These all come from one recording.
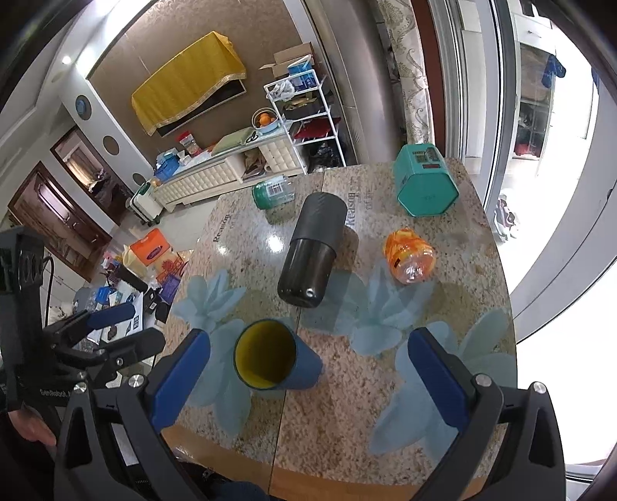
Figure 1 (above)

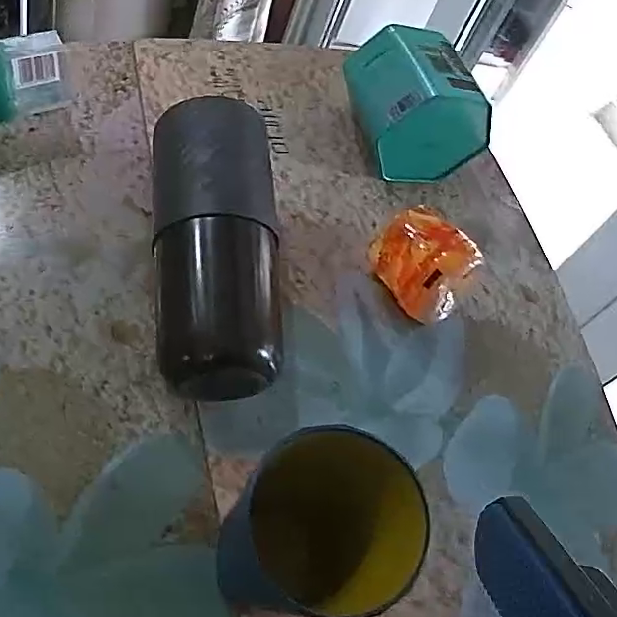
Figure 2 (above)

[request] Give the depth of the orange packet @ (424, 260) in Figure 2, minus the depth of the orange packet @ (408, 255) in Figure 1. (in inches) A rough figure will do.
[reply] 3 inches
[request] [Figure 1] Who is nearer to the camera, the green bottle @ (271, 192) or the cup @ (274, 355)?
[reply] The cup
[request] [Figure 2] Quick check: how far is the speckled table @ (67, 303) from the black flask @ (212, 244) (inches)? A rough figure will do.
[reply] Approximately 4 inches
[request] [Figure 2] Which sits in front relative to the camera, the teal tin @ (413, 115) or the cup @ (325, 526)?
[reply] The cup
